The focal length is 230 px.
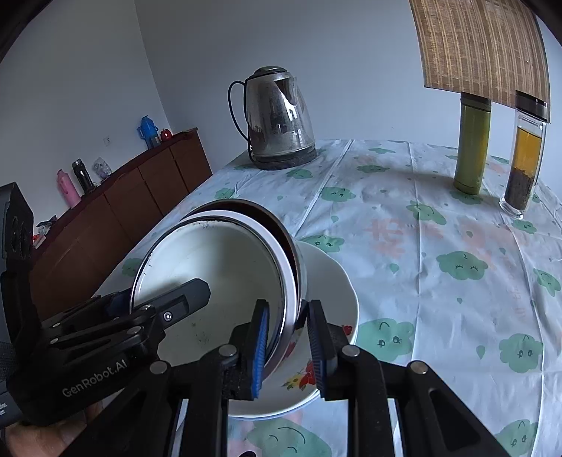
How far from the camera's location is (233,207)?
154 millimetres

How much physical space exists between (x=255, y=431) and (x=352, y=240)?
9.42 inches

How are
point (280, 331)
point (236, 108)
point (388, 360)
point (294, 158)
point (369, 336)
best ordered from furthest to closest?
point (236, 108)
point (294, 158)
point (369, 336)
point (388, 360)
point (280, 331)

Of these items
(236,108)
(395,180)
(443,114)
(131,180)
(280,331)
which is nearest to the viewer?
(280,331)

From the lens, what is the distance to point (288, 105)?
1.506 ft

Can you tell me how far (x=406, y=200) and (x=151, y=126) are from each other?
98.91 inches

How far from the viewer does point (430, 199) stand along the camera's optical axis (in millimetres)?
316

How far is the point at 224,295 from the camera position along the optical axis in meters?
0.152

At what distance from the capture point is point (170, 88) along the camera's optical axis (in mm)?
1938

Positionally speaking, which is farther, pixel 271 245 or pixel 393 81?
pixel 393 81

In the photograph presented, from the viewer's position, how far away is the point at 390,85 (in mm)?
1229

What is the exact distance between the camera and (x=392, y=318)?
0.183m

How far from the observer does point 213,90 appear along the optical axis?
71.17 inches

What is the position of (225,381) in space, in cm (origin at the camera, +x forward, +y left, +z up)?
(6.3, 1.9, -5.1)

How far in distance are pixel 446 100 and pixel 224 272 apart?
5.840ft

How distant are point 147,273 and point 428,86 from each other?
1.812 metres

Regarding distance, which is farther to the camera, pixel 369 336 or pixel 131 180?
pixel 131 180

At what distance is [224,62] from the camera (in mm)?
1575

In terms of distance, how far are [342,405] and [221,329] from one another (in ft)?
0.367

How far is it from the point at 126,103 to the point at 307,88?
1853 mm

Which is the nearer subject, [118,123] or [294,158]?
[294,158]

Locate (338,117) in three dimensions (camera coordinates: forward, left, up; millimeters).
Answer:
(1562, -430, 855)

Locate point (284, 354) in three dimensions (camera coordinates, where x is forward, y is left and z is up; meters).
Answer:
(0.101, -0.001, -0.062)
